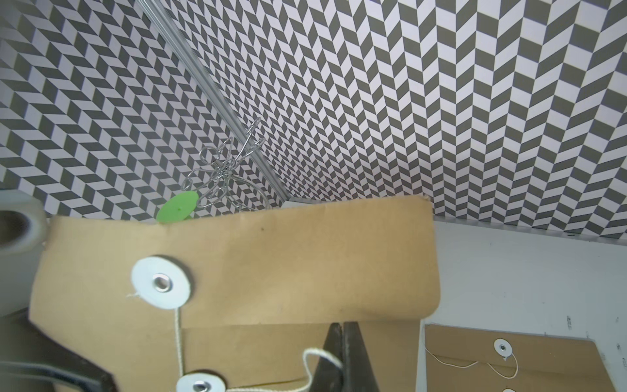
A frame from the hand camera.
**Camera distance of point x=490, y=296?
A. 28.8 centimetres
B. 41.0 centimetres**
B. 41.0 centimetres

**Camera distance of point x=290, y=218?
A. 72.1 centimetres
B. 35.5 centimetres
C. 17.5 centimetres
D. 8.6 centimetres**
D. 8.6 centimetres

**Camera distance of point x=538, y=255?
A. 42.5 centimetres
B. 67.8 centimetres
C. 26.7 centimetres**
A. 42.5 centimetres

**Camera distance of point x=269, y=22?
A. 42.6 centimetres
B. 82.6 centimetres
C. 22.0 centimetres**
A. 42.6 centimetres

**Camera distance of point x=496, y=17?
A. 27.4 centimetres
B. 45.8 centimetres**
A. 27.4 centimetres

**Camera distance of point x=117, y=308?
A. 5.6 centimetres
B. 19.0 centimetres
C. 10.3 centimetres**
C. 10.3 centimetres

